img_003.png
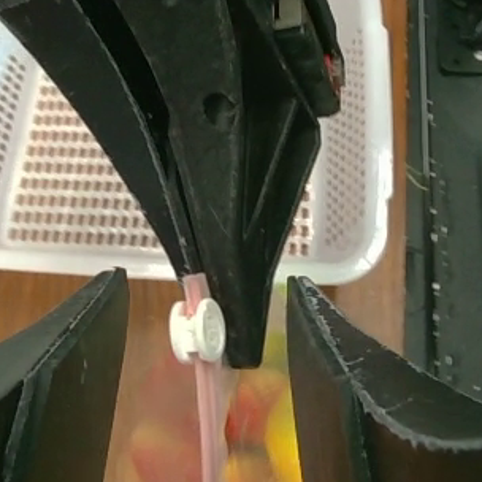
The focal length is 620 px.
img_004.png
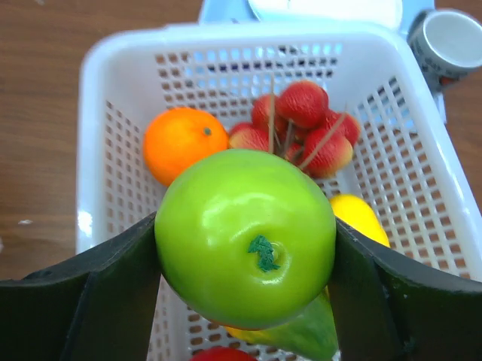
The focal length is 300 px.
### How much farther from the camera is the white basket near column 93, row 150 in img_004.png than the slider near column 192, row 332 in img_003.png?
4.3 cm.

